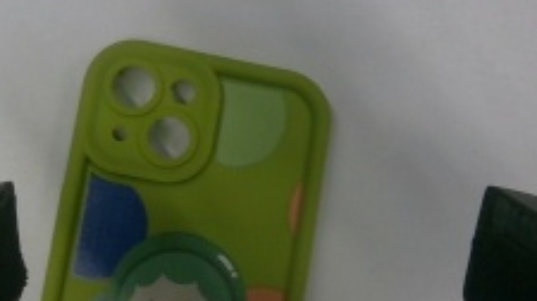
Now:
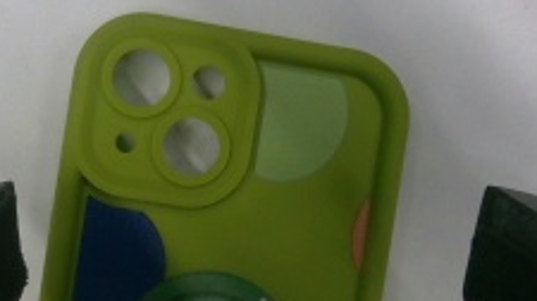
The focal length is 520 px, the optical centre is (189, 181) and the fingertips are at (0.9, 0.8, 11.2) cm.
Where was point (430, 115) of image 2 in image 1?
[352, 123]
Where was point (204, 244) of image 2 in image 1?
[176, 212]
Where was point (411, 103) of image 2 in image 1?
[334, 112]
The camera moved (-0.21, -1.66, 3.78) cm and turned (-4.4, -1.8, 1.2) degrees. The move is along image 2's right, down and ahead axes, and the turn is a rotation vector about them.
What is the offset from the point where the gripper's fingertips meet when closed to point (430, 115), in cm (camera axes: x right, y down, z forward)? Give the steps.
Same point in image 1: (352, 123)
Lens distortion: small
With the camera's turn undone = (352, 123) rotated by (4.4, 1.8, -1.2) degrees = (371, 78)
Disparity in x = 371 - 430 = -59 px
Pixels from centre = 371 - 189 = 182 px
Depth = (focal length * move right - pixels from centre * move ahead) / disparity = (520 * (-0.21) - 182 * 3.78) / (-59) = (-109.2 - 687.96) / (-59) = -797.16 / (-59) = 13.5 cm
Right of the camera = (x - centre x) * depth / focal length = (430 - 189) * 13.5 / 520 = 6.3 cm
Down from the camera = (y - centre y) * depth / focal length = (115 - 181) * 13.5 / 520 = -1.7 cm
From the fingertips = (right, down, depth) - fingertips = (6.3, -1.7, 13.5) - (0.9, 0.8, 11.2) = (5.4, -2.5, 2.3) cm
Between the fingers? no
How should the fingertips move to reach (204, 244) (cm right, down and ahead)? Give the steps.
Same point in image 1: (176, 212)
Lens distortion: small
With the camera's turn undone = (176, 212) rotated by (4.4, 1.8, -1.2) degrees = (193, 172)
Disparity in y = 172 - 244 = -72 px
Pixels from centre = 172 - 181 = -9 px
Depth = (focal length * move down - pixels from centre * move ahead) / disparity = (520 * (-1.66) - (-9) * 3.78) / (-72) = (-863.2 - (-34.02)) / (-72) = -829.18 / (-72) = 11.5 cm
Right of the camera = (x - centre x) * depth / focal length = (204 - 189) * 11.5 / 520 = 0.3 cm
Down from the camera = (y - centre y) * depth / focal length = (244 - 181) * 11.5 / 520 = 1.4 cm
From the fingertips = (right, down, depth) - fingertips = (0.3, 1.4, 11.5) - (0.9, 0.8, 11.2) = (-0.6, 0.6, 0.3) cm
Between the fingers? yes
